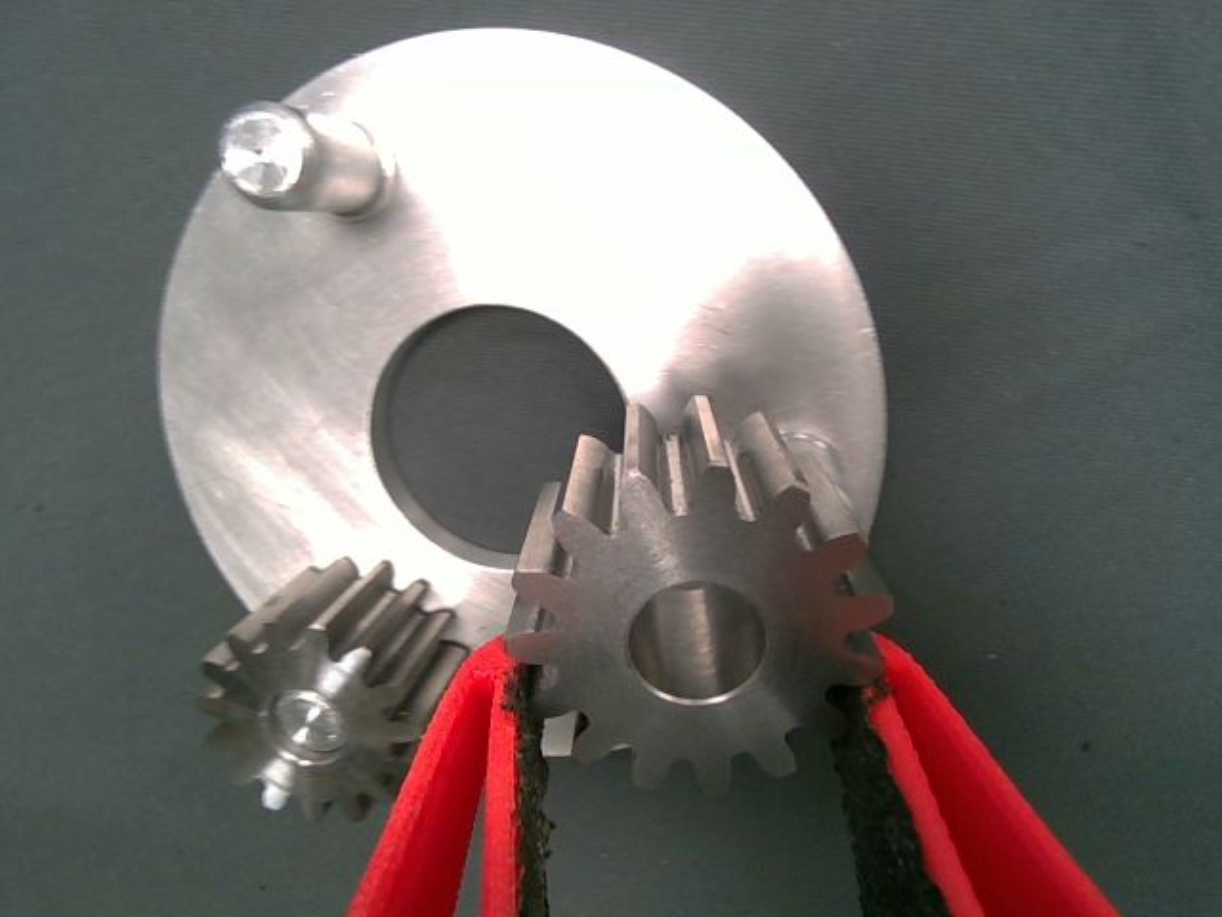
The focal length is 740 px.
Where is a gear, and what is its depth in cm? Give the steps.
Position in the image: (715, 524)
Endpoints: (564, 487), (818, 726)
Span in pixels = √((818 - 564)² + (726 - 487)²) = 349 px
Physical span ≈ 3.9 cm
Distance = focal length · physical span / span in pixels = 740 · 3.9 / 349 = 8.3 cm
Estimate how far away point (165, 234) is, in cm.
13.8
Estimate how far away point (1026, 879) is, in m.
0.06
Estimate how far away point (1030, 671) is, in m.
0.14
